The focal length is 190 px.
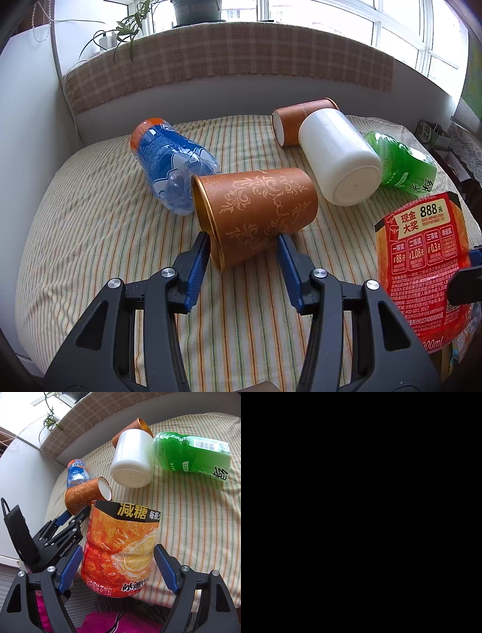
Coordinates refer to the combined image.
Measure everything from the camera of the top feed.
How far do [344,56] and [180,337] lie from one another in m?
0.579

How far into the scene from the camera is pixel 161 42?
268 millimetres

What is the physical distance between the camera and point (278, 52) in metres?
0.320

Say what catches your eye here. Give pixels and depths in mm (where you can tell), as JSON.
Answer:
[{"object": "white cup", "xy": [340, 157], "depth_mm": 142}, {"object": "plaid-covered ledge", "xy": [226, 66], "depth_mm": 336}, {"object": "blue bottle", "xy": [172, 162], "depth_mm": 137}, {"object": "brown paper cup", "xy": [259, 211], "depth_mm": 109}, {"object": "green bottle", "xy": [404, 162]}, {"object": "striped bed", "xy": [91, 211], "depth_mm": 179}]

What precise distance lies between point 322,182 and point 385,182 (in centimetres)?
9.9

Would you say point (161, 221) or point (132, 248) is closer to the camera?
point (132, 248)

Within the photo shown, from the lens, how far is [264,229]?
0.109 m

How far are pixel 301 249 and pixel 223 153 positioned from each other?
158 mm

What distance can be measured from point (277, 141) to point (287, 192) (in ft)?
0.528

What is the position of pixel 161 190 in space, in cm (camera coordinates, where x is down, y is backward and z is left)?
(-0.1, -13.9, 6.4)

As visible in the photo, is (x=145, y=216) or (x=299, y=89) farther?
(x=299, y=89)

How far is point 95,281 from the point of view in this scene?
12.2cm

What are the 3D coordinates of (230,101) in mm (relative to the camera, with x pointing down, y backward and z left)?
(-207, -394, 26)

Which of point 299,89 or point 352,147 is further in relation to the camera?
point 299,89

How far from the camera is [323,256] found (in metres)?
0.145

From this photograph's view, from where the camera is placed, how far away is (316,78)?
0.364 meters

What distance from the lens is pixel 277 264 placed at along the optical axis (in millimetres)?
142

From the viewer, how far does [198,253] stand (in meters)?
0.094
